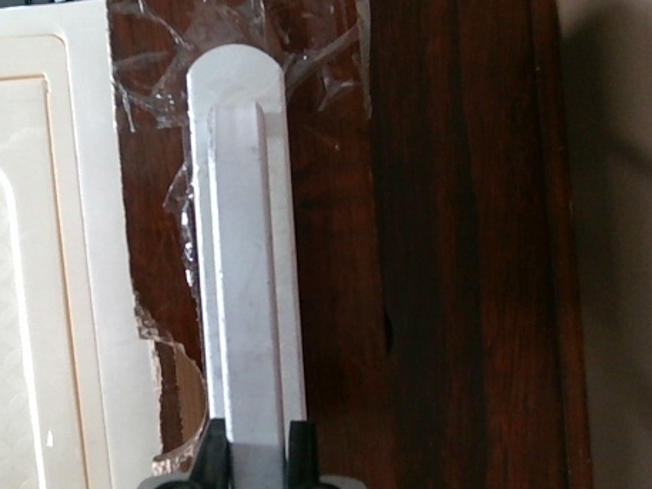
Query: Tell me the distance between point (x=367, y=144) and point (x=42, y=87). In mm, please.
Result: 177 mm
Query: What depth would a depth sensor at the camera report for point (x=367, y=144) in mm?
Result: 182 mm
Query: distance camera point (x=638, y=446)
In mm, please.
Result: 252 mm
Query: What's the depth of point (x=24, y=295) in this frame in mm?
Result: 266 mm
